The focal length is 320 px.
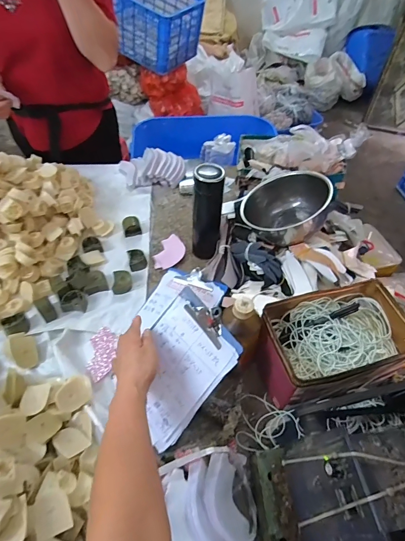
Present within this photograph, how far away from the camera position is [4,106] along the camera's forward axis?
78.2 centimetres

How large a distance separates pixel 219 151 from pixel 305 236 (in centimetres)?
80.7

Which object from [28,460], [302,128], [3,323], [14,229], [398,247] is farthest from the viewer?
[398,247]

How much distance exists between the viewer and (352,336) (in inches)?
20.75

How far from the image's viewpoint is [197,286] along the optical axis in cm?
69.9

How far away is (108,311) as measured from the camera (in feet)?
2.22

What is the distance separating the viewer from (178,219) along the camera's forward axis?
34.47 inches

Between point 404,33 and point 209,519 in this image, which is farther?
point 404,33

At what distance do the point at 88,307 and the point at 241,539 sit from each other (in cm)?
47.9

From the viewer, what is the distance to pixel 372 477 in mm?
314

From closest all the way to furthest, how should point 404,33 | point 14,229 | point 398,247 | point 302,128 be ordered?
point 14,229
point 302,128
point 398,247
point 404,33

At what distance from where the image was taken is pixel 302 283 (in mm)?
622

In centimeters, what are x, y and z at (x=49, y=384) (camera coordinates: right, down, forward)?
(-25.1, 18.7, 53.3)

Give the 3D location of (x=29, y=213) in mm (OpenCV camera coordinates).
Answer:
(-373, -123, 700)

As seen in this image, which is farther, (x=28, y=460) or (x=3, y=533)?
(x=28, y=460)

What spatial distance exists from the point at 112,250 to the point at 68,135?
41.6 centimetres

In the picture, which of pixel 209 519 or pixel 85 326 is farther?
pixel 85 326

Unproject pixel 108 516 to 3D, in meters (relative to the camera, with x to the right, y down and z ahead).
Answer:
(-0.079, 0.207, 0.273)

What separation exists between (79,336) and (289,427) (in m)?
0.41

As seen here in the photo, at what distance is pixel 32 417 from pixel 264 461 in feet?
1.14

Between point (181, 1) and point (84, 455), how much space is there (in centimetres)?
233.3

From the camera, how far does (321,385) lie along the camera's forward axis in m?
0.48

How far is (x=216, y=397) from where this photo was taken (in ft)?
1.88
